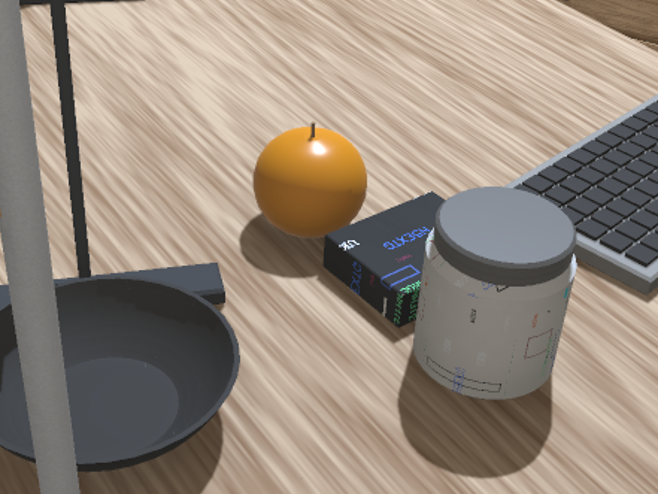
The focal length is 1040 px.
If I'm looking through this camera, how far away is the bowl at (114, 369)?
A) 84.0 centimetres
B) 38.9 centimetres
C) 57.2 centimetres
C) 57.2 centimetres
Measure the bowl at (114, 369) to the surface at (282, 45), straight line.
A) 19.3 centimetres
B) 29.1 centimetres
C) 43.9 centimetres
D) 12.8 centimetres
C) 43.9 centimetres
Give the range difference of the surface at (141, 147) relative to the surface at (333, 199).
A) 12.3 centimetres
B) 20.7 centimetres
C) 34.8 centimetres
A) 12.3 centimetres
